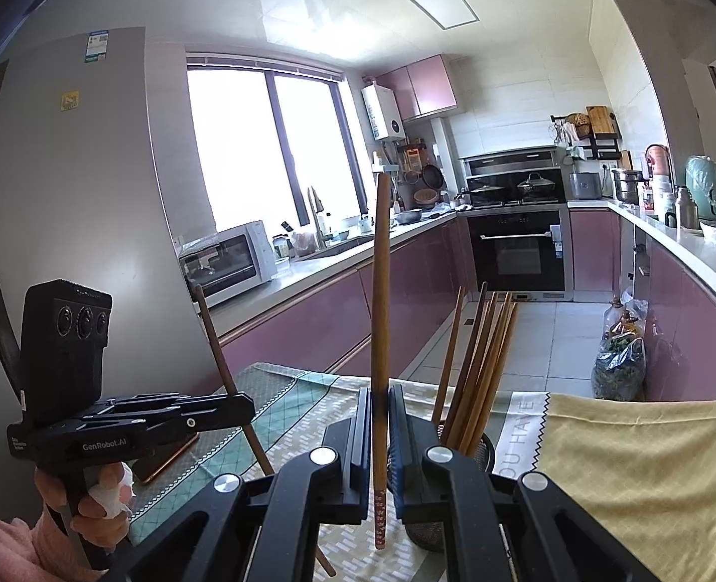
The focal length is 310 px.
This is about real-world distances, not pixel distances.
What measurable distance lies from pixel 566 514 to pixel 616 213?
7.618 feet

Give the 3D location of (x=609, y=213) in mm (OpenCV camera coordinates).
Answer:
(1779, -614, 1619)

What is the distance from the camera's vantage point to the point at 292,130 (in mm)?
2001

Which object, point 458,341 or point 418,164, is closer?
point 458,341

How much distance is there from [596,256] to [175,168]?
8.973 ft

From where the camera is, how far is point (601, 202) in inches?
64.01

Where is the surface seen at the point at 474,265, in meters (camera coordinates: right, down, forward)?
(0.962, -0.228, 2.435)

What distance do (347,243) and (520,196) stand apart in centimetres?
148.5

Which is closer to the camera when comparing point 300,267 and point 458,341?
point 300,267

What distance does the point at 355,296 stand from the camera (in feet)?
4.461

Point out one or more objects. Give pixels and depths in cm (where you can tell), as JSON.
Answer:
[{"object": "holder", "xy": [480, 456]}, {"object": "oven", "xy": [518, 253], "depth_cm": 218.0}, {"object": "yellow cloth", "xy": [646, 466]}]

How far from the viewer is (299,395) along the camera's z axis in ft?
1.711

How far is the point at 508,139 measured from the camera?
2333 mm

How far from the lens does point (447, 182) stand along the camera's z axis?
2796mm

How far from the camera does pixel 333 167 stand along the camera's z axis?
2373 mm

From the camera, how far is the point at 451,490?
0.060 meters

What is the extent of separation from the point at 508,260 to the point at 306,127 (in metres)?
1.899

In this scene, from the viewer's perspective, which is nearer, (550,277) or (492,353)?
(492,353)
